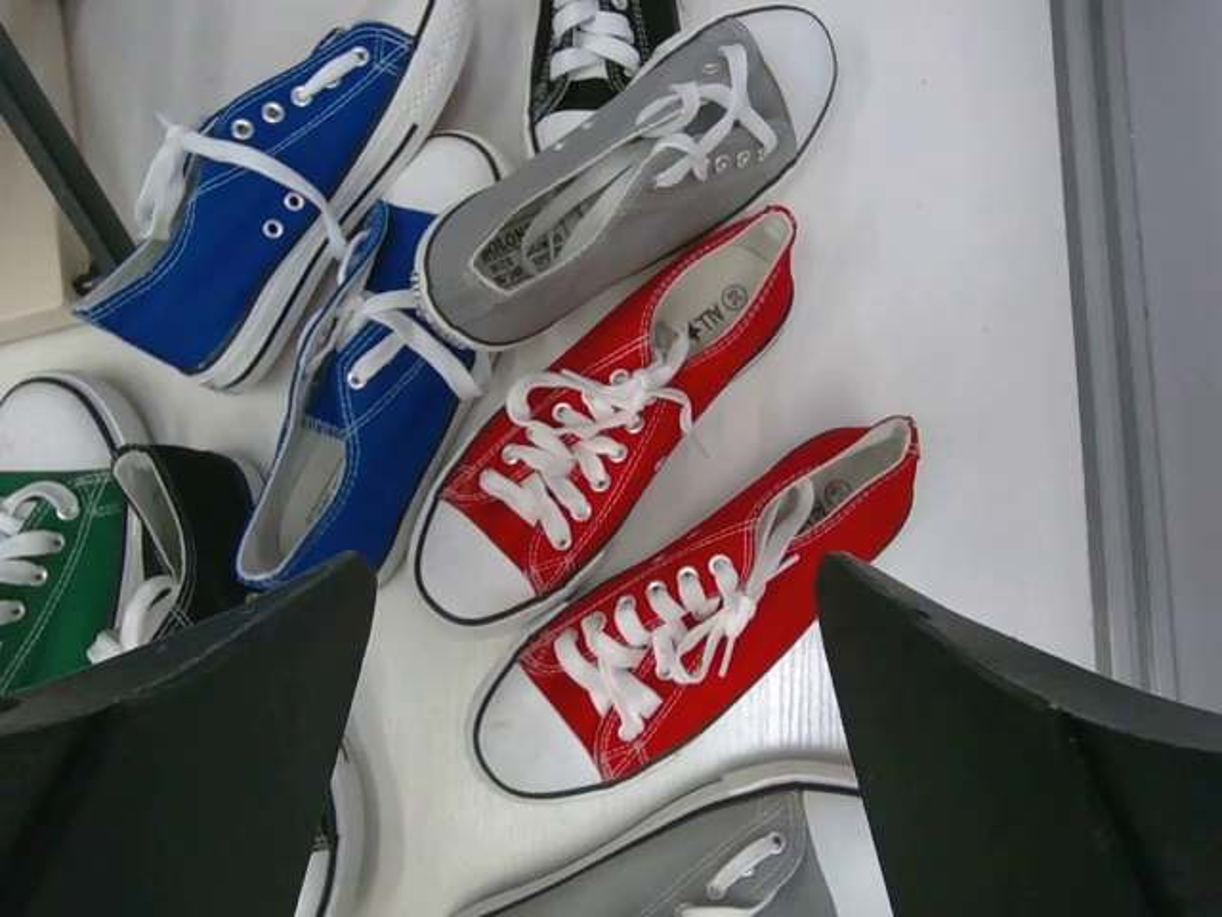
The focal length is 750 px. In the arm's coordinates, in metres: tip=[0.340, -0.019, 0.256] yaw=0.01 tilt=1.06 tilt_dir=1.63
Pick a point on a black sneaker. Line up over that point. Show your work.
Black sneaker: pixel (592, 42)
Spot straight below the gripper: (629, 589)
Gap right in the picture ≈ -0.018 m
Gap up in the picture ≈ 0.267 m
Picture right, in the arm's axes = (cos(yaw), sin(yaw)) = (cos(0.01), sin(0.01)) = (1.000, 0.010)
Picture up, in the arm's axes = (-sin(yaw), cos(yaw)) = (-0.010, 1.000)
Move = gap right × picture right + gap up × picture up = -0.018 × (1.000, 0.010) + 0.267 × (-0.010, 1.000) = (-0.021, 0.267) m
New position = tip + move = (0.340, -0.019) + (-0.021, 0.267) = (0.319, 0.248) m
Length of the move = √((-0.021)² + 0.267²) = 0.268 m
Lined up before moving (within 0.02 m)? 0.268 ≥ 0.02, so no
